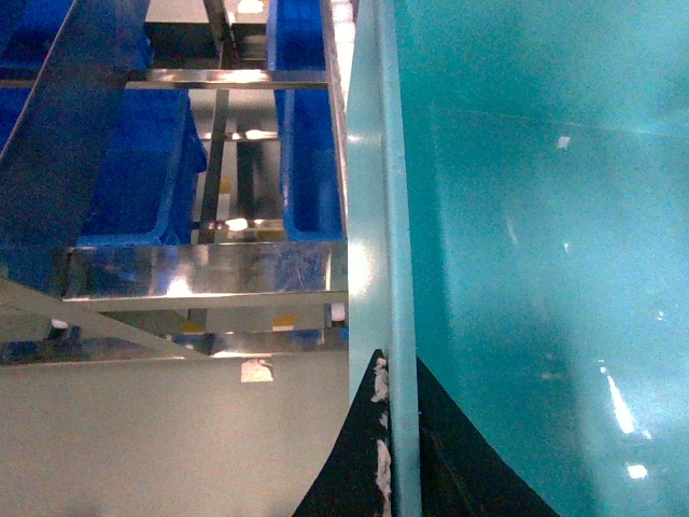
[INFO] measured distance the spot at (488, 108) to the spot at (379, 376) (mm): 175
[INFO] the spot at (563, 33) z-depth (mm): 183
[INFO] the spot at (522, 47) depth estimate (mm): 188
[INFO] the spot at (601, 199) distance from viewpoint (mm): 209
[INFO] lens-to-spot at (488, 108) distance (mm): 213
